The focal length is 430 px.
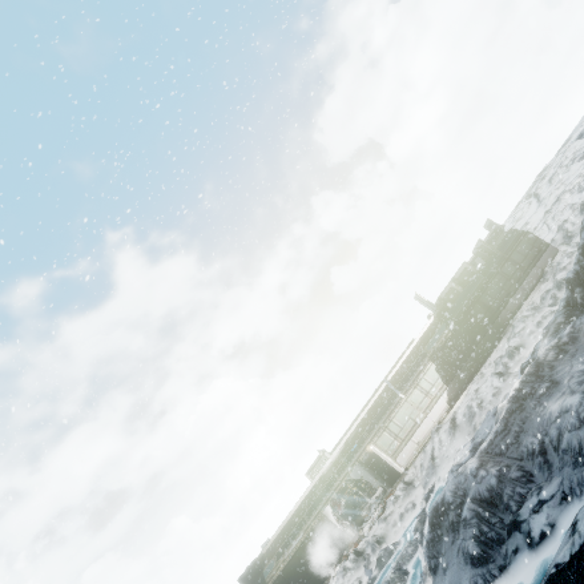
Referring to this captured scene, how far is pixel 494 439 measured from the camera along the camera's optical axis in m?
12.8

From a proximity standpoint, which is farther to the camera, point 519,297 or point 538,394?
point 519,297

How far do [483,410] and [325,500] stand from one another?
1364cm

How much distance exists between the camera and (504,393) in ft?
67.8

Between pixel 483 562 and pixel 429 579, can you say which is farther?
pixel 429 579

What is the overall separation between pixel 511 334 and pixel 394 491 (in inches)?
481

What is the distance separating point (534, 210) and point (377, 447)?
1293 inches

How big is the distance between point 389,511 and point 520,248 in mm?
19074

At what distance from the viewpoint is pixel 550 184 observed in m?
44.7

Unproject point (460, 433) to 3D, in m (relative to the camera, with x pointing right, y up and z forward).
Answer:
(9.49, -7.85, 22.46)

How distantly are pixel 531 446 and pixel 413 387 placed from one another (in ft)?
56.1

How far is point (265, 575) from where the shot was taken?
2965 centimetres

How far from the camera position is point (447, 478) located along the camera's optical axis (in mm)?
19647

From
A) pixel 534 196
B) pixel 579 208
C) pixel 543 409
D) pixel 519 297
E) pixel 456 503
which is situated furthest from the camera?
pixel 534 196

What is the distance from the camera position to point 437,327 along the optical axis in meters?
30.3

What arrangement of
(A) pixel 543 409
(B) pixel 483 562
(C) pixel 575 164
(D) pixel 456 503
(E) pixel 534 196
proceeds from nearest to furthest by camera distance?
(B) pixel 483 562
(A) pixel 543 409
(D) pixel 456 503
(C) pixel 575 164
(E) pixel 534 196

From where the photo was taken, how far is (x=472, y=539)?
35.9 feet

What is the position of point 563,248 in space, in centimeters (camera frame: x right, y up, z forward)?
(1836, 296, 2663)

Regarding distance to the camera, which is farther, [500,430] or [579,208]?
[579,208]

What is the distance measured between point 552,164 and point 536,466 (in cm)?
5289

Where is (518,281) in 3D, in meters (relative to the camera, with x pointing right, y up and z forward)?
(15.49, 0.72, 27.23)

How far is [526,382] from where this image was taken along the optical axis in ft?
43.1

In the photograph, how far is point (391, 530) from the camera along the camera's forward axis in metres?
22.8
